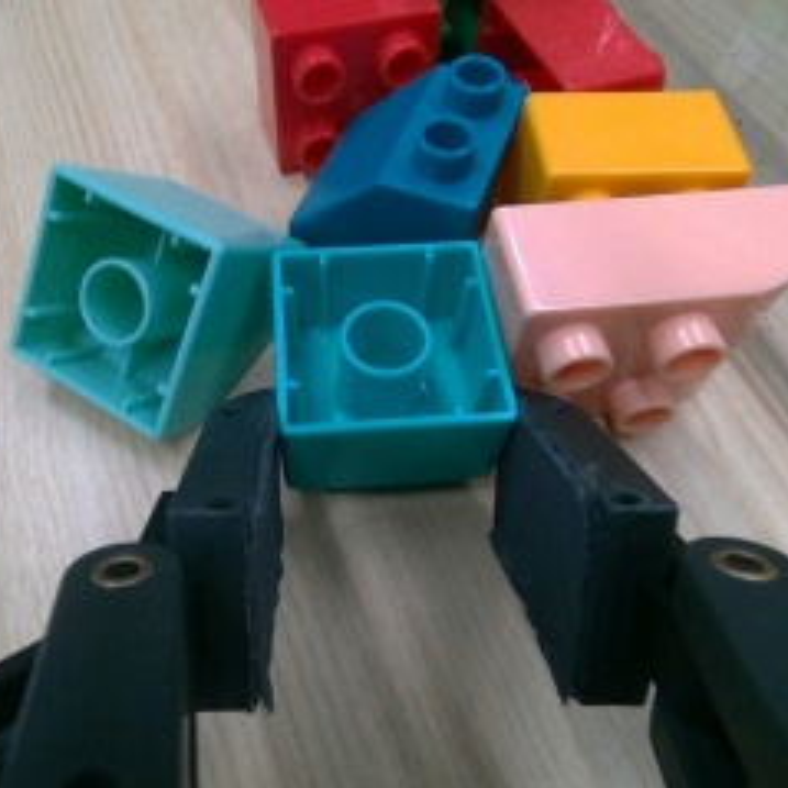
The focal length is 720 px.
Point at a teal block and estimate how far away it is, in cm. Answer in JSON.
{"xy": [394, 387], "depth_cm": 8.7}
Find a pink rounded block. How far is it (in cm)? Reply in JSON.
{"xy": [637, 278], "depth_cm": 8.5}
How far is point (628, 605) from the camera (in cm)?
6.9
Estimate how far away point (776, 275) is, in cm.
8.9
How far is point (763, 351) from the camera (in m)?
0.128
